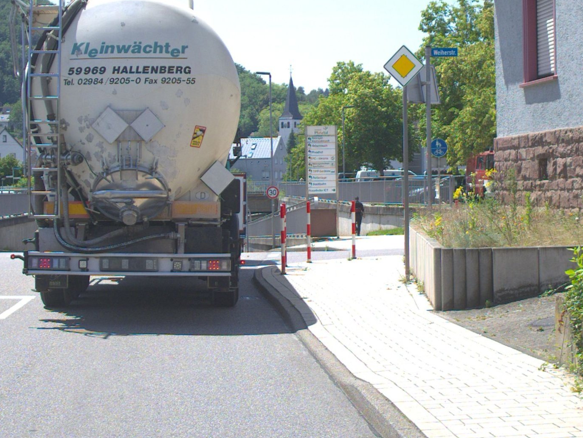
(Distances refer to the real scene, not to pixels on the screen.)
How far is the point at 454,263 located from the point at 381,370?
4.00 meters

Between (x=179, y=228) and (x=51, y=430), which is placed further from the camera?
(x=179, y=228)

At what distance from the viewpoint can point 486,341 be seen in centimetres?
1309

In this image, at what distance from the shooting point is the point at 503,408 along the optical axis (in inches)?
362

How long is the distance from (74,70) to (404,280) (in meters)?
6.82

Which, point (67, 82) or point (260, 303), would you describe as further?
point (260, 303)

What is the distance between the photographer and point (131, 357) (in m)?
13.2

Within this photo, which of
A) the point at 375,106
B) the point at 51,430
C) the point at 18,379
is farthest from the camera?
the point at 375,106

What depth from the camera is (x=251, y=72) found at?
16.4m

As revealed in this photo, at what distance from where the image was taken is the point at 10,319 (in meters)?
17.0

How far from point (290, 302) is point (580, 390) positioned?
29.4 ft

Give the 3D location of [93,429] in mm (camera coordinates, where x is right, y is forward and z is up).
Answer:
(-1273, 9323, -1338)

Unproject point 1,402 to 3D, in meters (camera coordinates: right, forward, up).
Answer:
(-2.12, 10.61, -1.33)

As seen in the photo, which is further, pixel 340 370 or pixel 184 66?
pixel 184 66

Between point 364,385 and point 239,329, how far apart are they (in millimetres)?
5344

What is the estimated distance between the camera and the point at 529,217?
63.9 feet

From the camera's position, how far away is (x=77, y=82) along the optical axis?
1592cm

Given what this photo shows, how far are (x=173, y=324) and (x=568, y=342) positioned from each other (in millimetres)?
6716

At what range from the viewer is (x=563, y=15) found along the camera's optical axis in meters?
21.9

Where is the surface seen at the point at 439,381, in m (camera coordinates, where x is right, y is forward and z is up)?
(1.07, 10.56, -1.17)

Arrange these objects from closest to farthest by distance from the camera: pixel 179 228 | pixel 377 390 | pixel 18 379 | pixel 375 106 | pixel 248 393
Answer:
pixel 377 390
pixel 248 393
pixel 18 379
pixel 179 228
pixel 375 106

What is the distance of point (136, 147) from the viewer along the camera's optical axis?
15.9 metres

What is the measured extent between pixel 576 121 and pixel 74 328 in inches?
333
